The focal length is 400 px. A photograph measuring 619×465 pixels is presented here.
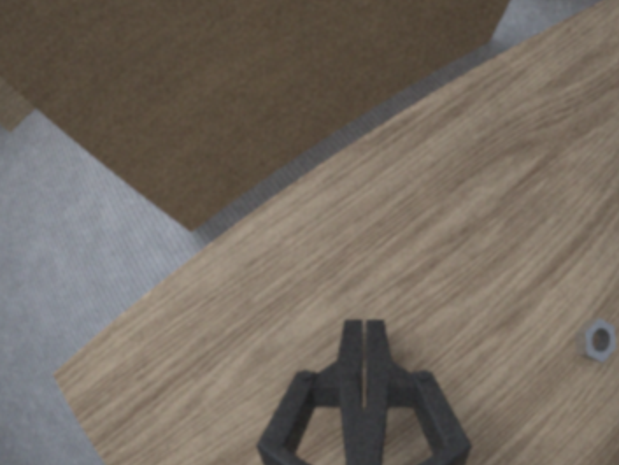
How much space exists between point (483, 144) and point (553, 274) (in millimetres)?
76

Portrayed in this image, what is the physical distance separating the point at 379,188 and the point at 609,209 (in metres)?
0.132

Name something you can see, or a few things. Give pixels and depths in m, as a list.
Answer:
- nut [604,339]: 0.154 m

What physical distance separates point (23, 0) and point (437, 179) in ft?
1.387

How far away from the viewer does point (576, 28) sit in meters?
0.209

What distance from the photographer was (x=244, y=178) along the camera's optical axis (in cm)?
94.3

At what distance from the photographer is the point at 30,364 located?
3.073 feet

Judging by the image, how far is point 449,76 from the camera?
1071mm

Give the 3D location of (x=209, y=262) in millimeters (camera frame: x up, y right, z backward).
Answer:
(-14, -47, -182)

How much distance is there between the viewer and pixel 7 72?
1.095 feet

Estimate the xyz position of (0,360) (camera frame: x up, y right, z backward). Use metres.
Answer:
(-0.376, -0.983, -0.944)

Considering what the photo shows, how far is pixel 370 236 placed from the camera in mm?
180

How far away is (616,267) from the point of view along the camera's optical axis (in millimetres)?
167

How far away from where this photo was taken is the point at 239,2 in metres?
0.480
